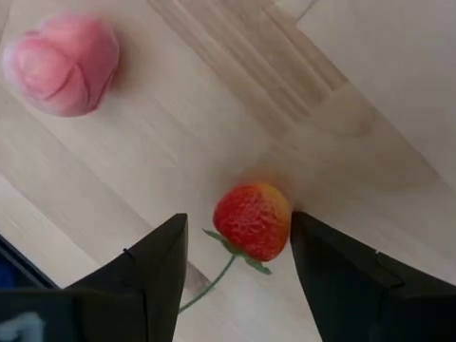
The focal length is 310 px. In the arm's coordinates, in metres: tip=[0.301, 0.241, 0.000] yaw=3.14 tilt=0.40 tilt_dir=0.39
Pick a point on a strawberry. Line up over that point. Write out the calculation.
Strawberry: pixel (253, 220)
Going straight down, the gripper lands at: (238, 225)
Gap right in the picture ≈ 0.007 m
Gap up in the picture ≈ 0.011 m
Picture right, in the arm's axes = (cos(yaw), sin(yaw)) = (cos(3.14), sin(3.14)) = (-1.000, 0.002)
Picture up, in the arm's axes = (-sin(yaw), cos(yaw)) = (-0.002, -1.000)
Move = gap right × picture right + gap up × picture up = 0.007 × (-1.000, 0.002) + 0.011 × (-0.002, -1.000) = (-0.007, -0.011) m
New position = tip + move = (0.301, 0.241) + (-0.007, -0.011) = (0.294, 0.230) m
Length of the move = √((-0.007)² + (-0.011)²) = 0.013 m
Lined up before moving (within 0.02 m)? 0.013 < 0.02, so yes
